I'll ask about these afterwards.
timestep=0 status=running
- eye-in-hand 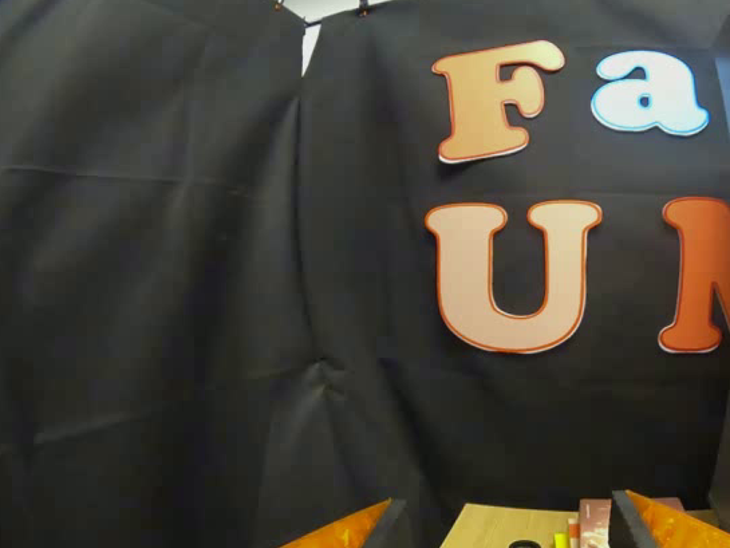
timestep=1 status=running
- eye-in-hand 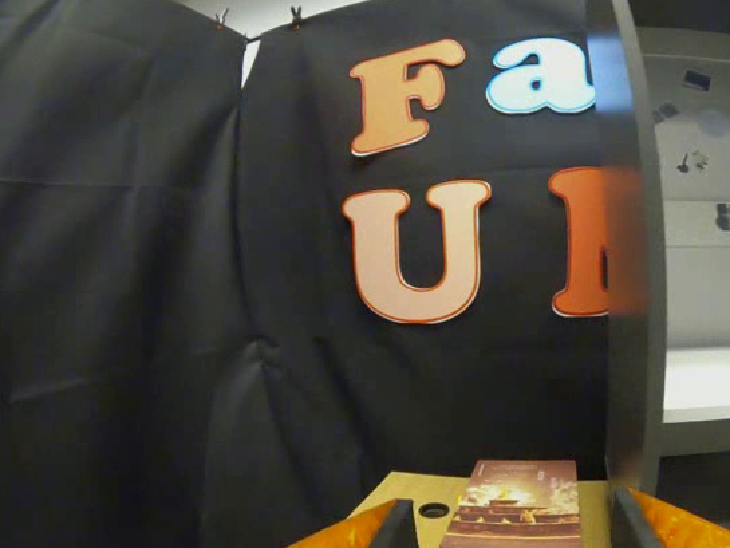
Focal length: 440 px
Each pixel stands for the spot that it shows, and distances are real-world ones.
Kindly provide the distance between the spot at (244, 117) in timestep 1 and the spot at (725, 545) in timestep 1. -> 1168 millimeters
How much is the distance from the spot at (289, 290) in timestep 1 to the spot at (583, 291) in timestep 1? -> 636 millimeters
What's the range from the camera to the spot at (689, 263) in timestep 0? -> 578 millimeters
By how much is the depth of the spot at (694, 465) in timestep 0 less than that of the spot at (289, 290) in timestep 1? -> 442 millimeters
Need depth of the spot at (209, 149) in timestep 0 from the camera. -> 709 millimeters
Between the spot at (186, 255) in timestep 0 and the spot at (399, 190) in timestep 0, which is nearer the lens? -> the spot at (186, 255) in timestep 0
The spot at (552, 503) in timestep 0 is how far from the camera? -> 702 millimeters
